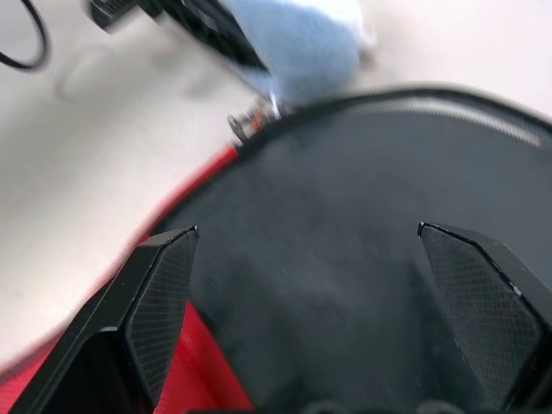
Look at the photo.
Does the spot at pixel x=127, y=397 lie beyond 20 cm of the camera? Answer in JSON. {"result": false}
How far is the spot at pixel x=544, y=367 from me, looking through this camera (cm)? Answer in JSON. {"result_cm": 5.9}
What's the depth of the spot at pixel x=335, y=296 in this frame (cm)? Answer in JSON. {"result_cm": 12.3}
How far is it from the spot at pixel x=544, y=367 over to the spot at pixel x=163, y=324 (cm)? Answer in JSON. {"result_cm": 7.4}
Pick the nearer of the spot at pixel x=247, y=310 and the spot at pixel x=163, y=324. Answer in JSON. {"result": "spot at pixel x=163, y=324"}
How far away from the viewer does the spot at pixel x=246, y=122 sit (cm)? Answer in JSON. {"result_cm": 18.4}
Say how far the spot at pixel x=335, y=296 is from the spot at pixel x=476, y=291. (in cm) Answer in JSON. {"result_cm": 5.3}
